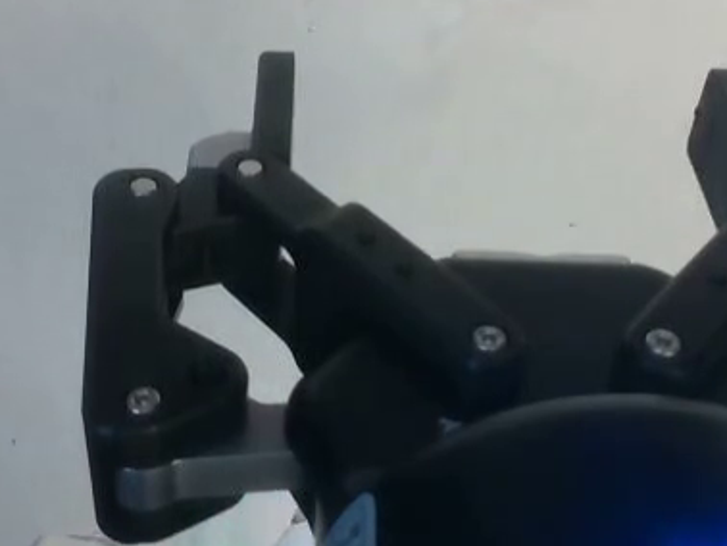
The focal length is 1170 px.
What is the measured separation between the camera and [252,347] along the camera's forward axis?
707 millimetres

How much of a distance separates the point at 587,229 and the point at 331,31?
189mm

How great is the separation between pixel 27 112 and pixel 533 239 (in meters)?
0.28

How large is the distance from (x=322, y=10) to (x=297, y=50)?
2.5 centimetres

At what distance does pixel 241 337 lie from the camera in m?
0.70

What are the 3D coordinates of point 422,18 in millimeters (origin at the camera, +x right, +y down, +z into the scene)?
(28, -121, 553)

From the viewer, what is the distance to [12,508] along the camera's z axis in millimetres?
816

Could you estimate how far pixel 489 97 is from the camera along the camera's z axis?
0.58 m

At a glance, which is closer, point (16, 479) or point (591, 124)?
point (591, 124)

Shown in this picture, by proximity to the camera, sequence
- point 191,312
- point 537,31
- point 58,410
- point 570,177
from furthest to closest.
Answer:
1. point 58,410
2. point 191,312
3. point 570,177
4. point 537,31

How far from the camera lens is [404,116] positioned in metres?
0.59

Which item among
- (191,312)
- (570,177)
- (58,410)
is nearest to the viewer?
(570,177)

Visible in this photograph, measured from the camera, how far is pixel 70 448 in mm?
774

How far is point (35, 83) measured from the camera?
0.57 metres

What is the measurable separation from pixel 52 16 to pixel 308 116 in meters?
0.13

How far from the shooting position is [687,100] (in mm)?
588

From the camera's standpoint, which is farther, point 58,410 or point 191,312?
point 58,410

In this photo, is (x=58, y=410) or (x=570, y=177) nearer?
(x=570, y=177)

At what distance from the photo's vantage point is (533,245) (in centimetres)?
65.3

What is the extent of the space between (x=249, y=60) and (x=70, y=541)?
43.1 centimetres

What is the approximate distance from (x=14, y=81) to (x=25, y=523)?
0.38 metres

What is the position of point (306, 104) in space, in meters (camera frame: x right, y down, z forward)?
(-0.029, -0.085, 0.585)

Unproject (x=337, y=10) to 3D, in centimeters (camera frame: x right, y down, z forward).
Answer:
(-1.2, -12.4, 54.8)
